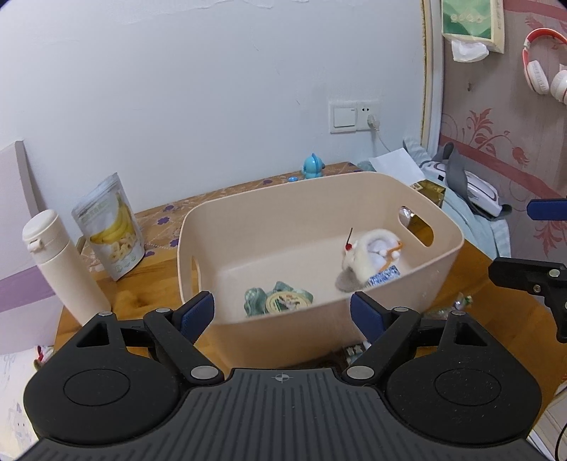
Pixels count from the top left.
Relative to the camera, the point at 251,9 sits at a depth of 430 mm.
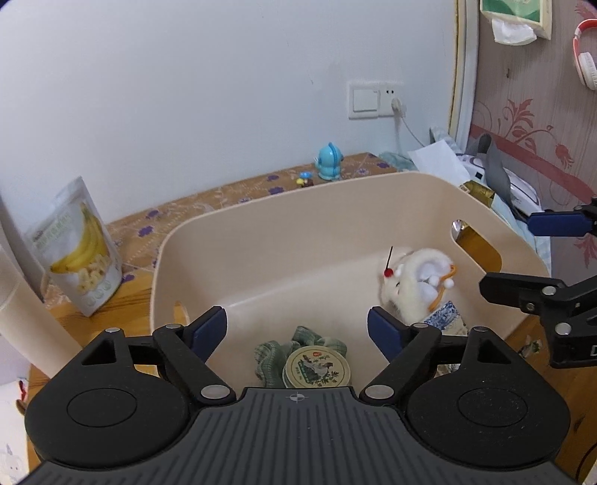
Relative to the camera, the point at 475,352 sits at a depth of 70 mm.
